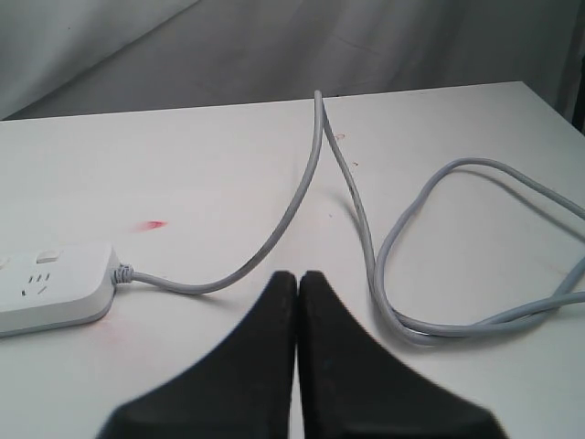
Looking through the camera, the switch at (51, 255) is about 37 centimetres away.
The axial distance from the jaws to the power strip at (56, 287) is 20 centimetres.
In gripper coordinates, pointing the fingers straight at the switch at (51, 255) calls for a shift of 19 centimetres left and 10 centimetres down.
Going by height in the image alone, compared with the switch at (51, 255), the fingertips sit lower.
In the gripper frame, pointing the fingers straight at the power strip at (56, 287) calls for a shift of 17 centimetres left and 11 centimetres down.
